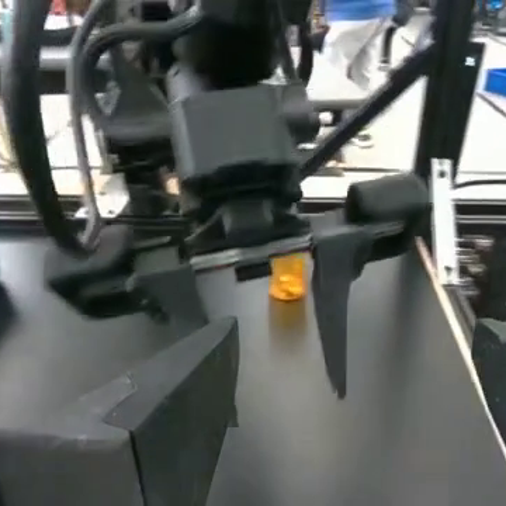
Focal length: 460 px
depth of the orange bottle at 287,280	47.0 cm
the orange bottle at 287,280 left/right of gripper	left
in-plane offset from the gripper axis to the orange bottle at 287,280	4.2 cm to the left, then 12.7 cm down
